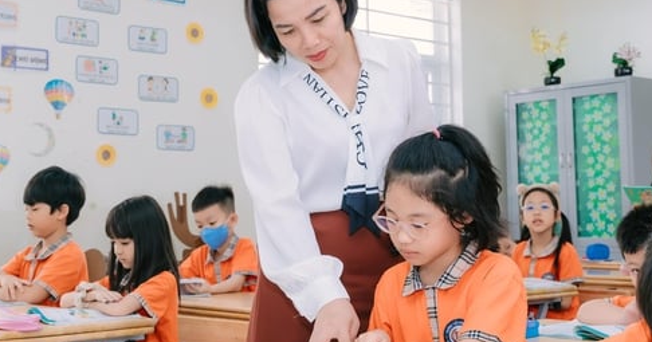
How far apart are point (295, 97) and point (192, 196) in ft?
11.5

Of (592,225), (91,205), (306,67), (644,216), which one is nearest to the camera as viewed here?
(306,67)

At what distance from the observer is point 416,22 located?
625 centimetres

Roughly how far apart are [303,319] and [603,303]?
4.01 ft

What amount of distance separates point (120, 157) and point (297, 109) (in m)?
3.35

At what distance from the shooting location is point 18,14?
4.37 m

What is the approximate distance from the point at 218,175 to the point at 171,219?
0.43 m

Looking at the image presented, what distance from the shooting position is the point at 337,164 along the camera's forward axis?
4.82ft

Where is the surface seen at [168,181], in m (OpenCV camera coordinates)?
(-0.88, 0.06, 4.82)

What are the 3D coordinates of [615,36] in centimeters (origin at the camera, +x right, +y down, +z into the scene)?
(211, -98, 630)

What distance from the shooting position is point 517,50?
678 centimetres

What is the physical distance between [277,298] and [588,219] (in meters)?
4.96

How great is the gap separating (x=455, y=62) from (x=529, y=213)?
2.45m

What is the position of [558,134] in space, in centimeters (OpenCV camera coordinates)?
(165, -26, 611)

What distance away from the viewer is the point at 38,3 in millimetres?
4435

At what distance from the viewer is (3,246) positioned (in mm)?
4249

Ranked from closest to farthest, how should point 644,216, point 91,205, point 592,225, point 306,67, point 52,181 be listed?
point 306,67
point 644,216
point 52,181
point 91,205
point 592,225

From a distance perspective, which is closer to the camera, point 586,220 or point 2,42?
point 2,42

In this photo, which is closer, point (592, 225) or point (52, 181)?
point (52, 181)

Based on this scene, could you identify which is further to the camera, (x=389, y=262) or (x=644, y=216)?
(x=644, y=216)

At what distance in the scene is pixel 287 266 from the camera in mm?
1380

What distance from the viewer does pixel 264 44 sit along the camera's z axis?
1.50m

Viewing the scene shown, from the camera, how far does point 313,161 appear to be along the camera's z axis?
4.80 feet
